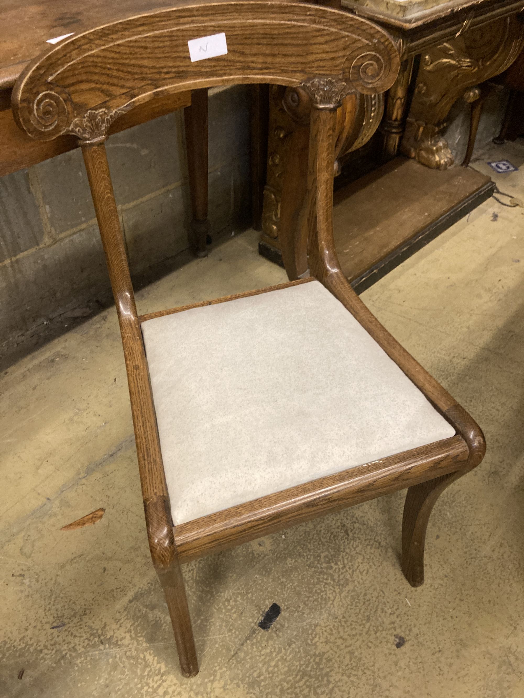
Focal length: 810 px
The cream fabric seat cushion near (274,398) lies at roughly 1.29 meters from the camera.
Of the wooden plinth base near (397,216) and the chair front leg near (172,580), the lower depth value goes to the chair front leg.
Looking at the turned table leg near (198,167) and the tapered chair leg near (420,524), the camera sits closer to the tapered chair leg.
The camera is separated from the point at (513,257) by 2.47 meters.
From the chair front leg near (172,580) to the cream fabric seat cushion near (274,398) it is 0.32 meters.
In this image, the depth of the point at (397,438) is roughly 1.25 meters.
